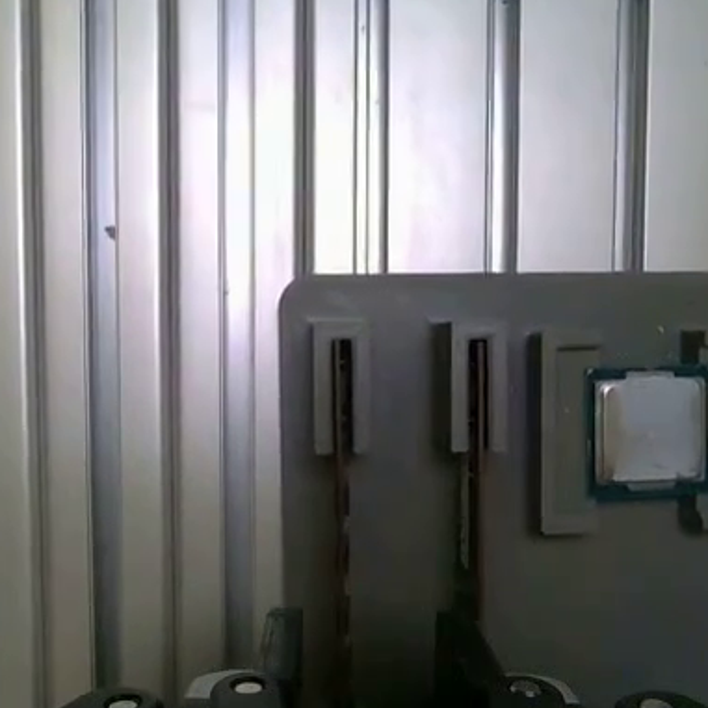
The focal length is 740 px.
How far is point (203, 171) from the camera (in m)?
0.21
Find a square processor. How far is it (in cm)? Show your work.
Position in the image: (649, 439)
Opposite edges: (647, 371), (650, 497)
Span in the image = √((650 − 647)² + (497 − 371)²) = 126 px
True span ≈ 3.6 cm
Distance = focal length × true span ÷ span in the image = 740 × 3.6 ÷ 126 = 21.1 cm
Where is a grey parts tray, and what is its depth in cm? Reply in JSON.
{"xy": [692, 593], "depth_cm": 22.0}
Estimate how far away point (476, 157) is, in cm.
21.7
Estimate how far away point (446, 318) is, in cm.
21.2
